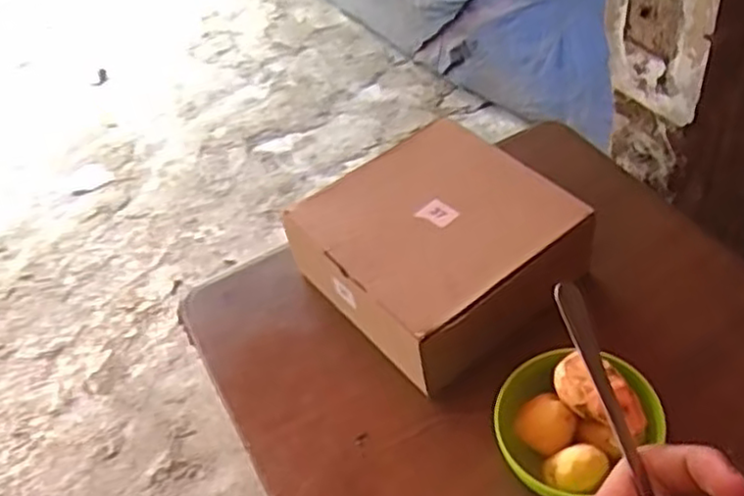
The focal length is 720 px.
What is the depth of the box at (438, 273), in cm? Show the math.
Endpoints: (351, 323), (536, 171)
True size: about 28.5 cm
Apparent size = sqrt((536 - 351)^2 + (323 - 171)^2) = 239 px
Distance from the camera = focal length * true size / apparent size = 720 * 28.5 / 239 = 85.9 cm
